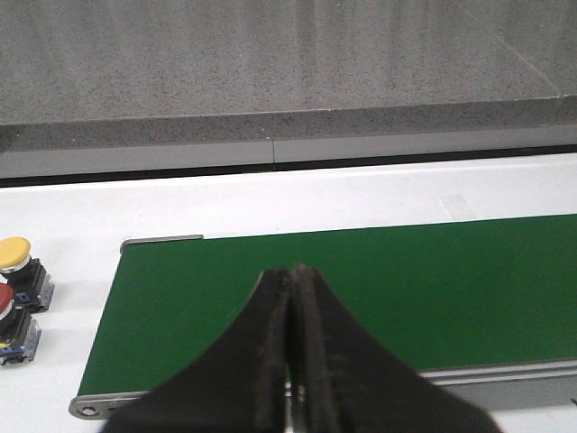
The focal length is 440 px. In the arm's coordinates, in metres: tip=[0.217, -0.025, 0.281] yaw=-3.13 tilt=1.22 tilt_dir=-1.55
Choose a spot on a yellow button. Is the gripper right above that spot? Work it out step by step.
Yellow button: at (14, 248)
Going straight down, the gripper lands: below the picture
Error right in the picture: about -0.250 m
Error up in the picture: about 0.221 m
Picture right, in the arm's axes = (cos(yaw), sin(yaw)) = (cos(-3.13), sin(-3.13)) = (-1.000, -0.012)
Picture up, in the arm's axes = (-sin(yaw), cos(yaw)) = (0.012, -1.000)
Move = error right * picture right + error up * picture up = -0.250 * (-1.000, -0.012) + 0.221 * (0.012, -1.000) = (0.253, -0.218) m
Goal = tip + move = (0.217, -0.025) + (0.253, -0.218) = (0.470, -0.243) m
Distance to move = sqrt(0.253^2 + (-0.218)^2) = 0.334 m
Lined up (within 0.02 m)? 0.334 >= 0.02, so no
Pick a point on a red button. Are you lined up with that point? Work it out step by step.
Red button: at (6, 293)
Going straight down, the gripper lands: below the picture
Error right in the picture: about -0.234 m
Error up in the picture: about 0.169 m
Picture right, in the arm's axes = (cos(yaw), sin(yaw)) = (cos(-3.13), sin(-3.13)) = (-1.000, -0.012)
Picture up, in the arm's axes = (-sin(yaw), cos(yaw)) = (0.012, -1.000)
Move = error right * picture right + error up * picture up = -0.234 * (-1.000, -0.012) + 0.169 * (0.012, -1.000) = (0.236, -0.166) m
Goal = tip + move = (0.217, -0.025) + (0.236, -0.166) = (0.453, -0.191) m
Distance to move = sqrt(0.236^2 + (-0.166)^2) = 0.289 m
Lined up (within 0.02 m)? 0.289 >= 0.02, so no
